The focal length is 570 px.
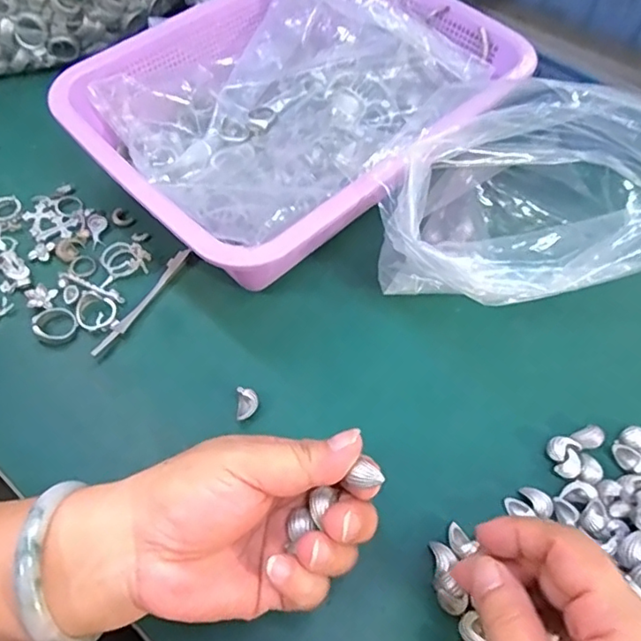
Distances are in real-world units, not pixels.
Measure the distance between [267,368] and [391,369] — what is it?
0.264 feet

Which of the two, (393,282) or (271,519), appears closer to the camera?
(271,519)

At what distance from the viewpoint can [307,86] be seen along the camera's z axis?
0.439 m

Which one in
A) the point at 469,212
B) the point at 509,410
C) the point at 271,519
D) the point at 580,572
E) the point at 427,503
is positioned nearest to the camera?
the point at 580,572

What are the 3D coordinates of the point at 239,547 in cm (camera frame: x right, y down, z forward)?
(-3.5, 9.7, 24.2)

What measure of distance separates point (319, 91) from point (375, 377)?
22.3cm

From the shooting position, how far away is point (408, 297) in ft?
1.287

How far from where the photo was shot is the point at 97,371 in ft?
1.174

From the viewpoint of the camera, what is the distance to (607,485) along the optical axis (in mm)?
324

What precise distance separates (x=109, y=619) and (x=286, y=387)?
16.5 centimetres

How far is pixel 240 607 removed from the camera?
0.241m

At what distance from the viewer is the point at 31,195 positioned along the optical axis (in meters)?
0.422

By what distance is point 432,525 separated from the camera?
0.319m

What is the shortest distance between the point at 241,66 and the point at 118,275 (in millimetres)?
194

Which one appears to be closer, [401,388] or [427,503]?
[427,503]

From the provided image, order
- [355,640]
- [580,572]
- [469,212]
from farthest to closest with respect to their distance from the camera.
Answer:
[469,212] > [355,640] > [580,572]

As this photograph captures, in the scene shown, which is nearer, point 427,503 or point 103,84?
point 427,503

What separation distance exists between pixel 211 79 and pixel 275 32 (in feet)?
0.208

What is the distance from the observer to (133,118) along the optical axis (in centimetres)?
40.9

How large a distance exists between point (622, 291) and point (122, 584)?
36.2 centimetres

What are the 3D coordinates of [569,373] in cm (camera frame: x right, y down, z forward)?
(16.0, 3.4, 37.1)

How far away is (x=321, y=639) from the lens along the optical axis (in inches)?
11.49

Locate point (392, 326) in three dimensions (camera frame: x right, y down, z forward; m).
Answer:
(0.049, 0.004, 0.386)
